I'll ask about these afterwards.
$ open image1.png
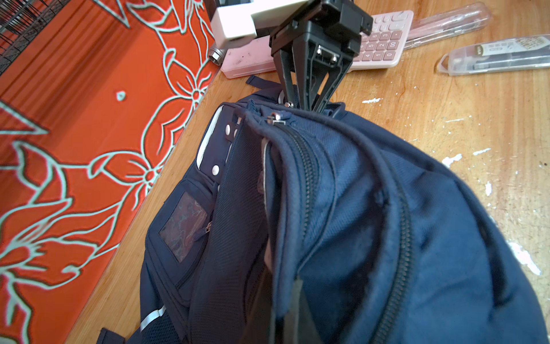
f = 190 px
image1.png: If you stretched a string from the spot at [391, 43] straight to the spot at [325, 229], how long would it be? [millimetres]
~357mm
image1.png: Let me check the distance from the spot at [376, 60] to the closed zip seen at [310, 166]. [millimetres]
~315mm
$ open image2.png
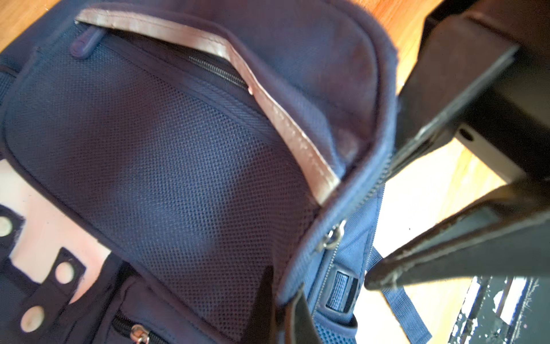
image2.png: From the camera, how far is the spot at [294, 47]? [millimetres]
~78mm
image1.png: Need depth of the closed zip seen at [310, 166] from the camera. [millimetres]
~100mm
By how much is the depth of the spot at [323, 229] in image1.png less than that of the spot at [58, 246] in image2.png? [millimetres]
25mm
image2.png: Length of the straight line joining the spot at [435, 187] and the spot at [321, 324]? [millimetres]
~209mm
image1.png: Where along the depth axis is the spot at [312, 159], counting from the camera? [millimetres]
~103mm
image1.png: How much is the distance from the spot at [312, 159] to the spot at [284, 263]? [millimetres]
~50mm
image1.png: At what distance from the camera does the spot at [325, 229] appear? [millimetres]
~100mm
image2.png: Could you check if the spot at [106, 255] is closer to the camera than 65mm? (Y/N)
N
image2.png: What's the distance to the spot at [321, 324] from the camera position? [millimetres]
~144mm
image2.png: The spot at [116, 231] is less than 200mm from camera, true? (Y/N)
Y
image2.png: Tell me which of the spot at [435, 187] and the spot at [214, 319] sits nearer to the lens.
The spot at [214, 319]
